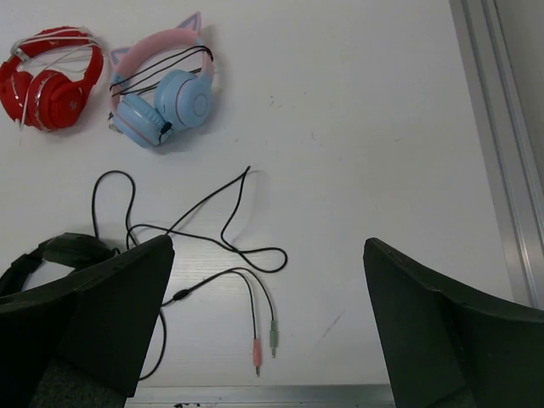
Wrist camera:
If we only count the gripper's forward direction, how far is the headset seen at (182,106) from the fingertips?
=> Approximately 31.6 cm
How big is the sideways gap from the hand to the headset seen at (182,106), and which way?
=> Left 13.1 cm
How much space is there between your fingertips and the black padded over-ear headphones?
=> Approximately 37.5 cm
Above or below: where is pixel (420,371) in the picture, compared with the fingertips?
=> Below
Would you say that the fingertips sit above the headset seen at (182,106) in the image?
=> No
